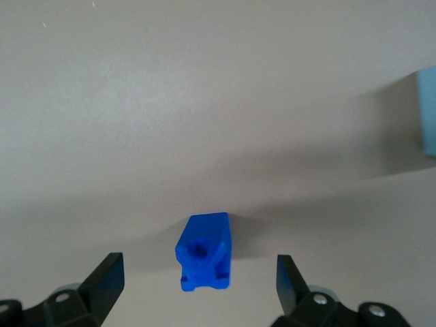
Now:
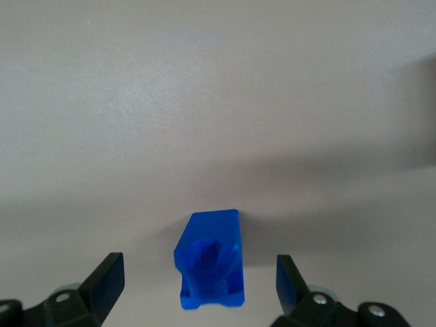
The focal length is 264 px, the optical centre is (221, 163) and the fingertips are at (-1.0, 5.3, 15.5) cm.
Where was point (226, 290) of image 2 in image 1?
[215, 276]
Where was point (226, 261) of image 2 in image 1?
[215, 255]
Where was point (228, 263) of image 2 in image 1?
[217, 256]
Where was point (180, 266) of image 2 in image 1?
[179, 259]
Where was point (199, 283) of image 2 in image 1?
[195, 271]
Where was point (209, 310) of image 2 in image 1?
[203, 291]
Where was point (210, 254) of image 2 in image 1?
[203, 249]
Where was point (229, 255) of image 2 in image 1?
[217, 251]
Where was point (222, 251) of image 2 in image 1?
[212, 247]
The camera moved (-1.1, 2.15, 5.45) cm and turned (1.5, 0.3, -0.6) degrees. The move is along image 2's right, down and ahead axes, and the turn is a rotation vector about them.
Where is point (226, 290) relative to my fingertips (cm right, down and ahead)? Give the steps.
Match in image 1: (215, 276)
Lens distortion: small
Corrected for the turn = (215, 276) rotated by (-1.5, -0.3, 0.6) degrees = (212, 284)
Parallax in x = 212 - 226 = -14 px
Pixels from centre = 212 - 221 = -9 px
Depth = (focal length · move right - pixels from centre · move ahead) / parallax = (264 · (-1.1) - (-9) · 5.45) / (-14) = (-290.4 - (-49.05)) / (-14) = -241.35 / (-14) = 17.2 cm
Right of the camera = (x - centre x) · depth / focal length = (226 - 221) · 17.2 / 264 = 0.3 cm
Down from the camera = (y - centre y) · depth / focal length = (290 - 163) · 17.2 / 264 = 8.3 cm
Offset = (right, down, depth) - fingertips = (0.3, 8.3, 17.2) - (-1.0, 5.3, 15.5) = (1.3, 3.0, 1.7) cm
Between the fingers? no
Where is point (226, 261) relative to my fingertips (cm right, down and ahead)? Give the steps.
Match in image 1: (215, 255)
Lens distortion: small, but there's too little parallax to triangulate reliably
Depth by eye ≈ 17.4 cm
Right of the camera = (x - centre x) · depth / focal length = (226 - 221) · 17.4 / 264 = 0.3 cm
Down from the camera = (y - centre y) · depth / focal length = (261 - 163) · 17.4 / 264 = 6.5 cm
Offset = (right, down, depth) - fingertips = (0.3, 6.5, 17.4) - (-1.0, 5.3, 15.5) = (1.3, 1.2, 1.9) cm
Between the fingers? no
